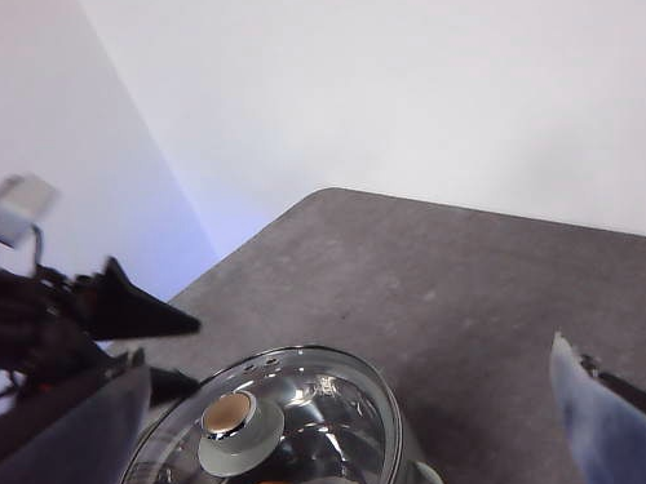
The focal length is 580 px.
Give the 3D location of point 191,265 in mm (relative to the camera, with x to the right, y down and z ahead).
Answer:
(-379, 68, 1713)

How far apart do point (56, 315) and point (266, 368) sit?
0.20m

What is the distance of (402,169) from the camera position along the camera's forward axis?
3.216ft

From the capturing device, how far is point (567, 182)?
0.76 metres

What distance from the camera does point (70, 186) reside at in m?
1.46

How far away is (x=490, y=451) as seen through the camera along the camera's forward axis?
552 millimetres

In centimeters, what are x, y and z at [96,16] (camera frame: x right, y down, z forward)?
(-53.1, -53.2, 141.8)

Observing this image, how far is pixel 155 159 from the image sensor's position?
157.2 cm

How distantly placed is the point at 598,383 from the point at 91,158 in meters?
1.52

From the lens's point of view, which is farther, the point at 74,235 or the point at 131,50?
the point at 74,235

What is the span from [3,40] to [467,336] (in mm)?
1197

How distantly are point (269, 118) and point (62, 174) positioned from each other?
1.943ft

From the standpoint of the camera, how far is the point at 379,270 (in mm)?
863

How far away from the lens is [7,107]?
1346 millimetres

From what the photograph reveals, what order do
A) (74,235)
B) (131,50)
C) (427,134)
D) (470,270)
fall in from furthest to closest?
(74,235) → (131,50) → (427,134) → (470,270)

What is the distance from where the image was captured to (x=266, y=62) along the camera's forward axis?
42.10 inches

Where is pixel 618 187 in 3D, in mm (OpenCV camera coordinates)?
(370, -68, 715)

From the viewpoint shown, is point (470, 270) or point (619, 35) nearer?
point (619, 35)

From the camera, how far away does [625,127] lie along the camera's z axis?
66.2cm

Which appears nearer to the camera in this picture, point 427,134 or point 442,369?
point 442,369

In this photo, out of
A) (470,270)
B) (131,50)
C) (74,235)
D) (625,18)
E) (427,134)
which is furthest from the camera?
(74,235)

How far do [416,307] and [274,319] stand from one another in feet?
0.70

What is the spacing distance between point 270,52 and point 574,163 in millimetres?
570
